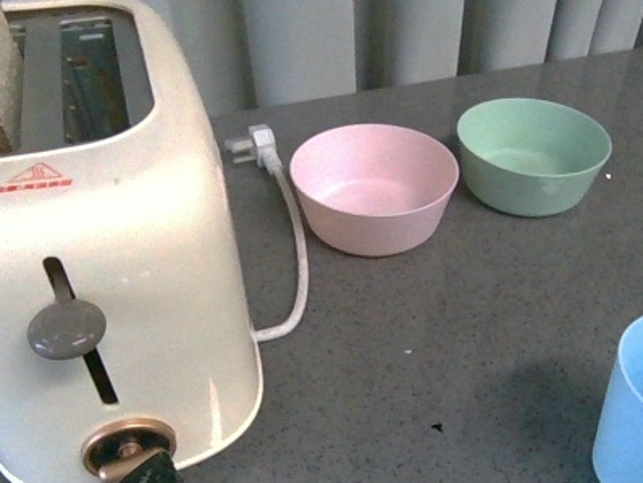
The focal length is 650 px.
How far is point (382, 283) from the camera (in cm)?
42.9
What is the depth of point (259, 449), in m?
0.34
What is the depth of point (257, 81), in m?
0.61
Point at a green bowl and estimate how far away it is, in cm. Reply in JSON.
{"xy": [533, 154], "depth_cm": 53.8}
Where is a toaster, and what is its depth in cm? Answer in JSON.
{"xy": [60, 273], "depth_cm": 21.6}
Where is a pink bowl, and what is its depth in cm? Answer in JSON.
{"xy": [375, 184], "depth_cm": 50.0}
